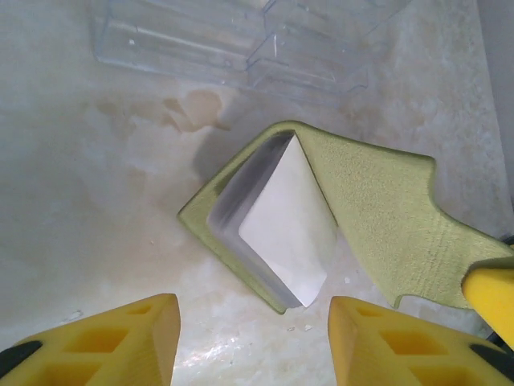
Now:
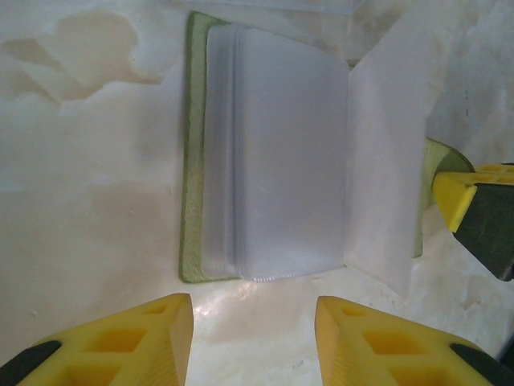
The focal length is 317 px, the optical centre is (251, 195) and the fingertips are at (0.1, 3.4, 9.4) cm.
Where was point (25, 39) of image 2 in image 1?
[172, 99]
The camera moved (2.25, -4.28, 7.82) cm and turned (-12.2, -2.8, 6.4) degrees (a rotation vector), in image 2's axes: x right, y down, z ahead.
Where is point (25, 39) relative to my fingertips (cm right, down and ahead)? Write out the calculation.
In image 1: (172, 99)
Lens distortion: small
Without the rotation = (172, 99) rotated by (12.2, 2.8, -6.4) degrees = (167, 31)
Parallax in x = 167 − 25 = 142 px
Pixels from centre = 167 − 251 = -84 px
Depth = (focal length × move right − pixels from centre × move ahead) ÷ parallax = (317 × 2.25 − (-84) × 7.82) ÷ 142 = (713.25 − (-656.88)) ÷ 142 = 1370.13 ÷ 142 = 9.6 cm
Right of the camera = (x − centre x) × depth ÷ focal length = (25 − 251) × 9.6 ÷ 317 = -6.8 cm
Down from the camera = (y − centre y) × depth ÷ focal length = (39 − 195) × 9.6 ÷ 317 = -4.7 cm
Offset = (right, down, depth) − fingertips = (-6.8, -4.7, 9.6) − (0.1, 3.4, 9.4) = (-6.9, -8.1, 0.2) cm
Between the fingers? no
